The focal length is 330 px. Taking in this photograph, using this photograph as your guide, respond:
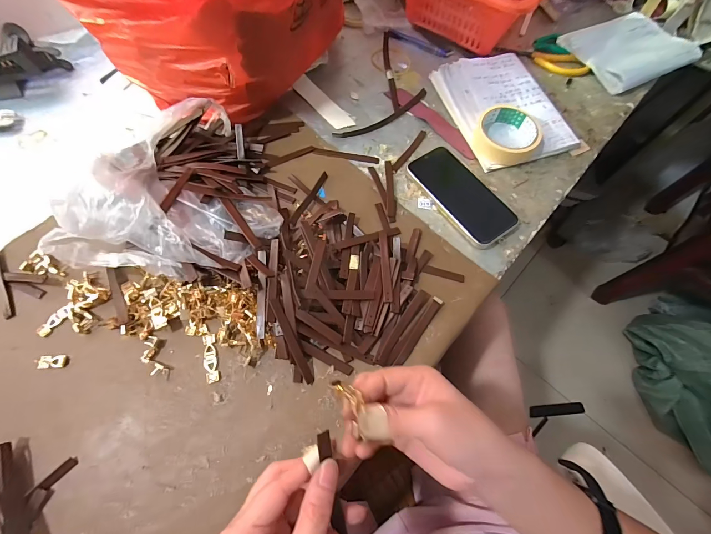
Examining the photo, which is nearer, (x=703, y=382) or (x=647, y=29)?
(x=647, y=29)

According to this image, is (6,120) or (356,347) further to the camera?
(6,120)

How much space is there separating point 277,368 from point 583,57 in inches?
27.80

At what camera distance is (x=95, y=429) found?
12.73 inches

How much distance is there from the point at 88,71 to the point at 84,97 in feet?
0.20

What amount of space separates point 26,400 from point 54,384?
0.082 ft

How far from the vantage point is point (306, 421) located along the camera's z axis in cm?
33.1

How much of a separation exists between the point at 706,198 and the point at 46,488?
1540 mm

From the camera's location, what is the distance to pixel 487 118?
501 mm

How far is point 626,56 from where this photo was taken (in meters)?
0.56

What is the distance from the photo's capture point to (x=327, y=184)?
458 millimetres

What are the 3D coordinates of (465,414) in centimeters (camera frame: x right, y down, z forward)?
(7.9, 10.6, 23.6)

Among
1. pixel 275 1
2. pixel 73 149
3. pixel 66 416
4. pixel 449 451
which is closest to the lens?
pixel 449 451

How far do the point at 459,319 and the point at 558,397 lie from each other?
869 millimetres

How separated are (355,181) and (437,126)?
6.60 inches

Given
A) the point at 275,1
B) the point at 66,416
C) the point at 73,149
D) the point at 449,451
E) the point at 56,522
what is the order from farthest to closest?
the point at 73,149, the point at 275,1, the point at 66,416, the point at 56,522, the point at 449,451

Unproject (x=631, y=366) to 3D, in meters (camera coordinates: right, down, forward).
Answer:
(0.878, 0.315, 1.046)

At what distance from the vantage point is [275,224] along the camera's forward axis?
0.39m

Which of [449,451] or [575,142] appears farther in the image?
[575,142]

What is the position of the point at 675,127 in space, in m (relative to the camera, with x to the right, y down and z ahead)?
(0.968, -0.422, 0.993)

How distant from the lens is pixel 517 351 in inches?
48.03

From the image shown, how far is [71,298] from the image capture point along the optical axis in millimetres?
363

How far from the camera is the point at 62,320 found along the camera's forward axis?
36.0 centimetres
